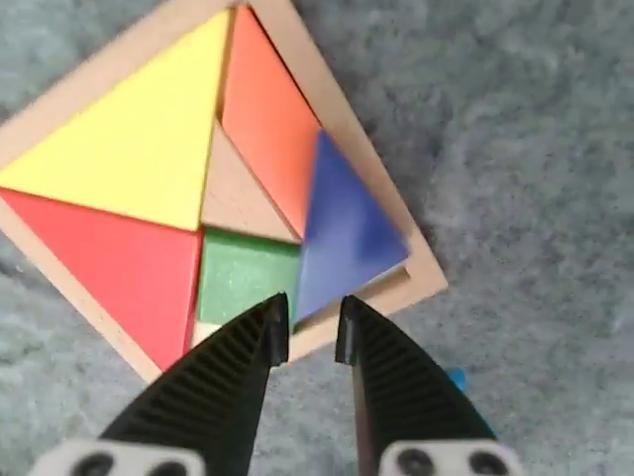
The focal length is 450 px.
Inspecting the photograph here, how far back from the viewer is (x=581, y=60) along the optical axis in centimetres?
13.1

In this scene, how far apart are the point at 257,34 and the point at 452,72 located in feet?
0.191

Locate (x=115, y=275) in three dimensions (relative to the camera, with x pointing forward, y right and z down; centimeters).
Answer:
(16.1, -7.0, 1.5)

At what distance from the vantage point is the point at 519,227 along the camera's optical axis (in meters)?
0.152

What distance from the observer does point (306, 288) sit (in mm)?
159

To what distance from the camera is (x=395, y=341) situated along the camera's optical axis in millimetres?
107

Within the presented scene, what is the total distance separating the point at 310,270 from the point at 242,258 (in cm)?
2.4

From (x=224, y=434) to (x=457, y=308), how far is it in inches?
4.38

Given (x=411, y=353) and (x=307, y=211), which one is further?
(x=307, y=211)

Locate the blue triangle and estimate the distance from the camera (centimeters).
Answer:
(346, 229), 15.1 centimeters

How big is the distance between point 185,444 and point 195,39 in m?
0.105

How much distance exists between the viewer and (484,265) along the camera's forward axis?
15.9 cm

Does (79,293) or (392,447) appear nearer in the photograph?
(392,447)

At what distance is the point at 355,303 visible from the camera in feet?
0.402

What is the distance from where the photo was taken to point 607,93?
13.4 cm

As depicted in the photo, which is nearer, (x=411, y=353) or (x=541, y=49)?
(x=411, y=353)

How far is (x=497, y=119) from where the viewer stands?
139 millimetres

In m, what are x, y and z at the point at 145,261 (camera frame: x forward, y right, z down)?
(0.158, -0.058, 0.010)
